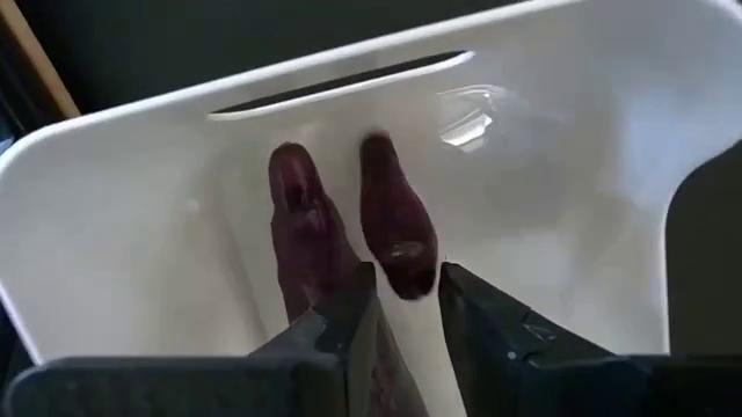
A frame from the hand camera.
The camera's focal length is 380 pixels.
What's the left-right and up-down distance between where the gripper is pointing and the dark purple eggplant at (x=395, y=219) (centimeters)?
0.3 left and 1.2 up
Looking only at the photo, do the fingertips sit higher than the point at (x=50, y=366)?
yes
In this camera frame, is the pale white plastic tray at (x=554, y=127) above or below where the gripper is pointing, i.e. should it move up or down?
up
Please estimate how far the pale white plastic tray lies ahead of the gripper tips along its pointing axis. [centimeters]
5.4
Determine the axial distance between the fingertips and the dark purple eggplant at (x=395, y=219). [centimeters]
1.5
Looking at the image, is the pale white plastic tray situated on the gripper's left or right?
right
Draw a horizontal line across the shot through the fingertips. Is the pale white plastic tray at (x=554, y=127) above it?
yes
